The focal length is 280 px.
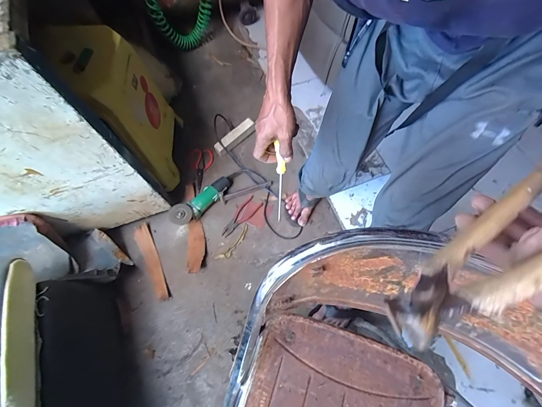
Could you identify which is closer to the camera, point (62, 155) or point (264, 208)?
point (62, 155)

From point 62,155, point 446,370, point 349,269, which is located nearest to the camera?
point 349,269

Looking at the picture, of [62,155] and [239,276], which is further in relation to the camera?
[239,276]

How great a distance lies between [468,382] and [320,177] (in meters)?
0.824

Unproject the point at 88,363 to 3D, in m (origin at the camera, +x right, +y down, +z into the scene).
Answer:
(-0.476, 0.419, 0.732)

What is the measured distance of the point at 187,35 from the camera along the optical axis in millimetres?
1408

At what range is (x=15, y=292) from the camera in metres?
0.601

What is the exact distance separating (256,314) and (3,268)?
63.4 cm

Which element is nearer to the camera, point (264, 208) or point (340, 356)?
point (340, 356)

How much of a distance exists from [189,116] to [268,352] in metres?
1.050

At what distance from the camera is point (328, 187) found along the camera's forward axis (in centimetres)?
67.7

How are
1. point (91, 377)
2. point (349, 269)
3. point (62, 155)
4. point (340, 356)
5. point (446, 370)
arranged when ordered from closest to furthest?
point (349, 269) → point (340, 356) → point (62, 155) → point (91, 377) → point (446, 370)

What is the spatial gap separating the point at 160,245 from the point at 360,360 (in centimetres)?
76.5

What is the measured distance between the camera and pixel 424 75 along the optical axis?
1.570 ft

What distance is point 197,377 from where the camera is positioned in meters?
0.872

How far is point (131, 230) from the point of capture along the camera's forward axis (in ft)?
3.428

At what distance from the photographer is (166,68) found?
1.304 metres

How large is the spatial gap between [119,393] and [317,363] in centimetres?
58.8

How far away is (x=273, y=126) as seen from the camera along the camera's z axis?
47.6cm

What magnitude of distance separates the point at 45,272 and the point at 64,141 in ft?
1.885

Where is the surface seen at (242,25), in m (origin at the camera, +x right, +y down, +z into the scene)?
(-0.155, -0.949, 1.498)

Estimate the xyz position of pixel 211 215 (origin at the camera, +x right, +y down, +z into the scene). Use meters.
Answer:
(-0.228, 0.046, 1.067)

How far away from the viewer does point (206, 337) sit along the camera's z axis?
0.914 meters
